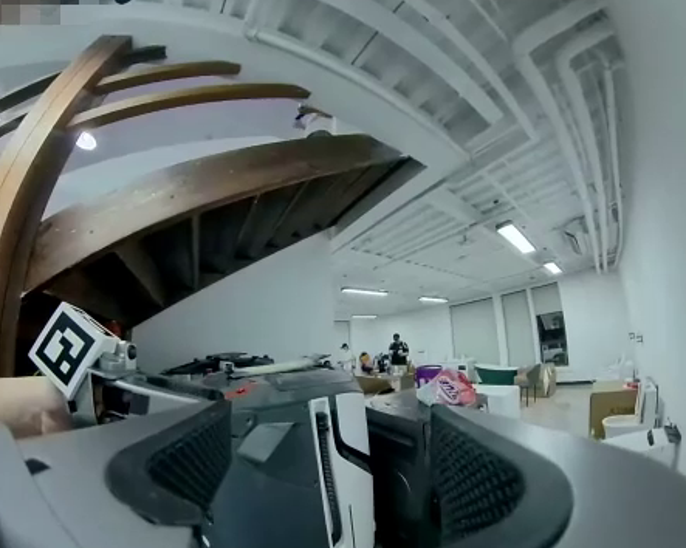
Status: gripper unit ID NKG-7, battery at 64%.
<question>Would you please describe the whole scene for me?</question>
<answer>This is a wide, distorted view of a large white indoor room with exposed pipes and beams on the ceiling and a wooden staircase structure at the upper left. Dark grey and black equipment fills the foreground, with a black-and-white square marker on the left. Farther back there are a few people, cardboard boxes and assorted items.</answer>
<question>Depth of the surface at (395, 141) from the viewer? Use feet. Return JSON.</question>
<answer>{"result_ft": 4.3}</answer>
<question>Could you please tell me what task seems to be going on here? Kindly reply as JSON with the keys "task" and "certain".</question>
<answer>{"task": "no clear manipulation task; the gripper appears idle with nothing held", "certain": false}</answer>
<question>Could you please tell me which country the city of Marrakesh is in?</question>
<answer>Marrakesh is in Morocco.</answer>
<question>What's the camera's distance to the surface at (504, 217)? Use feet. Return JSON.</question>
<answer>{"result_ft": 7.9}</answer>
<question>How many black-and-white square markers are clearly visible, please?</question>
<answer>There is one clearly visible black-and-white square marker.</answer>
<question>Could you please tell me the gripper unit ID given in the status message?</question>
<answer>The gripper unit ID is NKG-7.</answer>
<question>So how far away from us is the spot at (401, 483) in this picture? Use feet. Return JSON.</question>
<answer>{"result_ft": 2.4}</answer>
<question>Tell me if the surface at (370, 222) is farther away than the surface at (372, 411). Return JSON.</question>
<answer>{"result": true}</answer>
